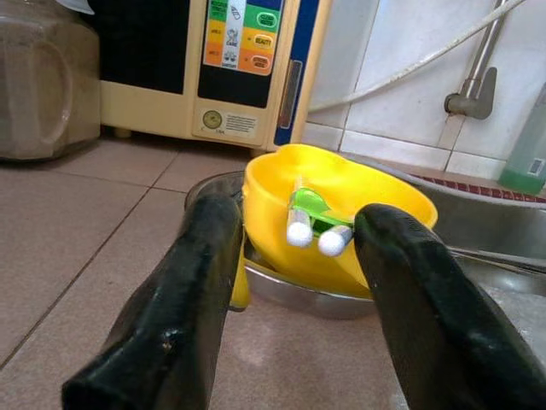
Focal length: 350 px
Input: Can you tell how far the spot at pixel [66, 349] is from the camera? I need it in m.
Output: Approximately 0.132 meters.
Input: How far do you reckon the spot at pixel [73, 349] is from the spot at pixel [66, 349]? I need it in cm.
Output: Looks like 0.3 centimeters.
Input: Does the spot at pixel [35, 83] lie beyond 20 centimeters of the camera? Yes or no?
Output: yes
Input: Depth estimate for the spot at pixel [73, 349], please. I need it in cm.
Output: The spot at pixel [73, 349] sits about 13.2 centimeters away.
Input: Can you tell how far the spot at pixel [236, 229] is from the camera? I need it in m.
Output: I'd estimate 0.091 meters.
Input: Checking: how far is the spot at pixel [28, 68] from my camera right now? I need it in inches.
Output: Close to 9.2 inches.
